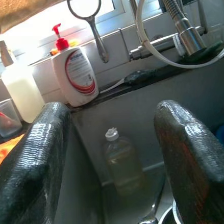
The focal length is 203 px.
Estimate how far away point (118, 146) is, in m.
0.454
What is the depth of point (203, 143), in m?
0.063
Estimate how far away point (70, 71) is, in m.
0.458
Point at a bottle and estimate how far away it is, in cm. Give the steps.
Position in the image: (122, 163)
Edge pixels: (108, 165), (136, 155)
Apparent span = sqrt((136 - 108)^2 + (165 - 155)^2) = 30 px
Real span: about 7.1 cm
Depth = focal length * real span / apparent span = 203 * 7.1 / 30 = 48.0 cm
